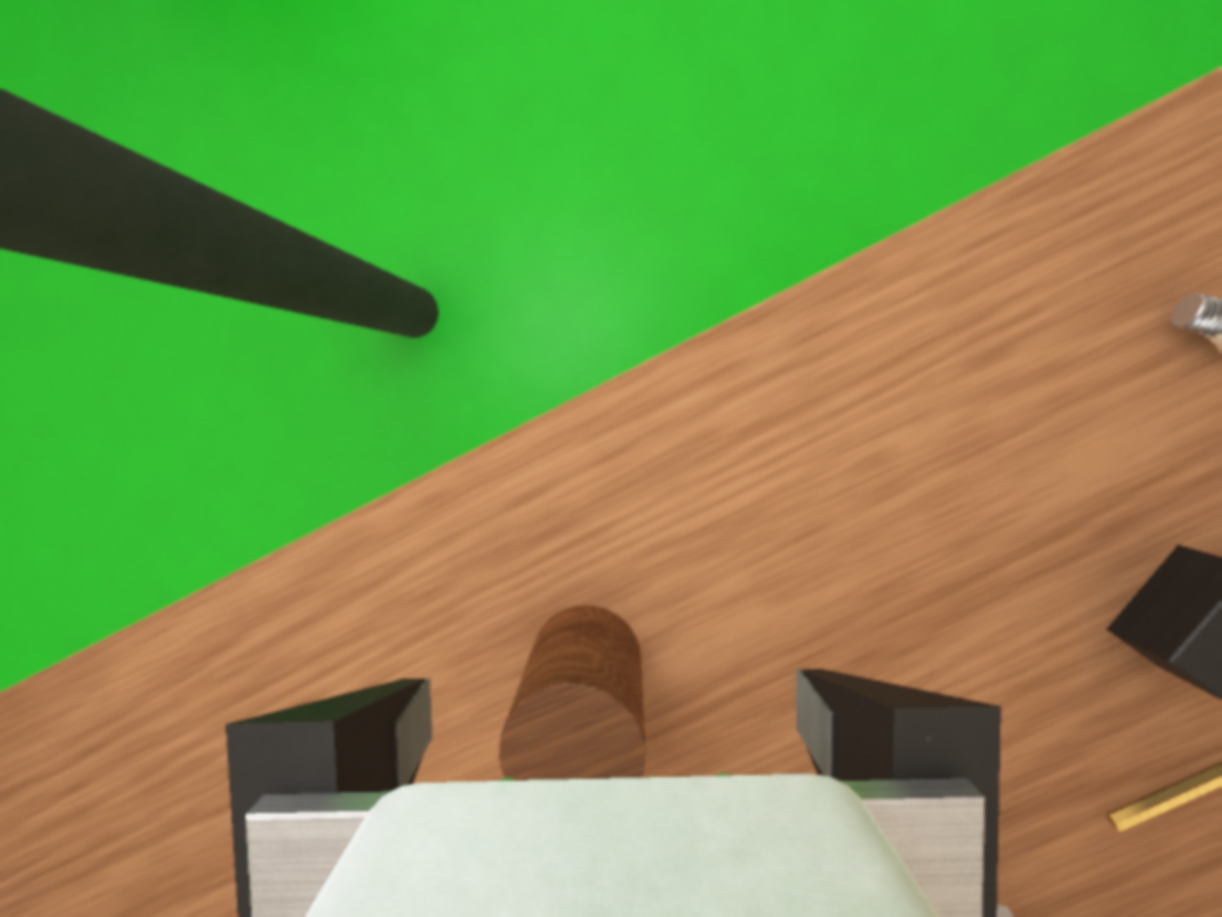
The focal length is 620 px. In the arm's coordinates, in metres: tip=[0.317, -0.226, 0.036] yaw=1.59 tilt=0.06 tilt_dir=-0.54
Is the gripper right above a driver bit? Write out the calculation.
Driver bit: pixel (1165, 797)
Spot straight below the gripper: (619, 564)
Offset right in the image ≈ 0.238 m
Offset up in the image ≈ -0.107 m
Image right, in the arm's axes = (cos(yaw), sin(yaw)) = (cos(1.59), sin(1.59)) = (-0.019, 1.000)
Image up, in the arm's axes = (-sin(yaw), cos(yaw)) = (-1.000, -0.019)
Move = offset right × image right + offset up × image up = 0.238 × (-0.019, 1.000) + (-0.107) × (-1.000, -0.019) = (0.102, 0.240) m
Target = tip + move = (0.317, -0.226) + (0.102, 0.240) = (0.419, 0.014) m
Distance to move = √(0.102² + 0.240²) = 0.261 m
Lined up (within 0.02 m)? 0.261 ≥ 0.02, so no
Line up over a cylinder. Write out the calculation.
Cylinder: pixel (577, 702)
Spot straight below the gripper: (619, 564)
Offset right in the image ≈ -0.012 m
Offset up in the image ≈ -0.024 m
Image right, in the arm's axes = (cos(yaw), sin(yaw)) = (cos(1.59), sin(1.59)) = (-0.019, 1.000)
Image up, in the arm's axes = (-sin(yaw), cos(yaw)) = (-1.000, -0.019)
Move = offset right × image right + offset up × image up = -0.012 × (-0.019, 1.000) + (-0.024) × (-1.000, -0.019) = (0.024, -0.012) m
Target = tip + move = (0.317, -0.226) + (0.024, -0.012) = (0.341, -0.238) m
Distance to move = √(0.024² + (-0.012)²) = 0.027 m
Already lined up (within 0.02 m)? 0.027 ≥ 0.02, so no
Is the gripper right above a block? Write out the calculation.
Block: pixel (1179, 618)
Spot straight below the gripper: (619, 564)
Offset right in the image ≈ 0.221 m
Offset up in the image ≈ -0.017 m
Image right, in the arm's axes = (cos(yaw), sin(yaw)) = (cos(1.59), sin(1.59)) = (-0.019, 1.000)
Image up, in the arm's axes = (-sin(yaw), cos(yaw)) = (-1.000, -0.019)
Move = offset right × image right + offset up × image up = 0.221 × (-0.019, 1.000) + (-0.017) × (-1.000, -0.019) = (0.013, 0.221) m
Target = tip + move = (0.317, -0.226) + (0.013, 0.221) = (0.330, -0.005) m
Distance to move = √(0.013² + 0.221²) = 0.221 m
Lined up (within 0.02 m)? 0.221 ≥ 0.02, so no
